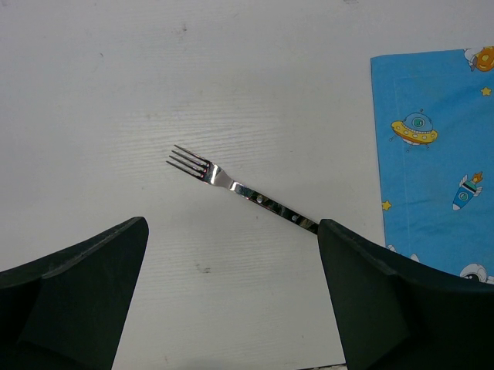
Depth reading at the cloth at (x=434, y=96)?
Somewhere near 35.7 cm.
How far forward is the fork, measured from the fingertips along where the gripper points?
15.6 cm more.
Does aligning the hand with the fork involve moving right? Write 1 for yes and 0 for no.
0
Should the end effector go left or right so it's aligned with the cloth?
The answer is right.
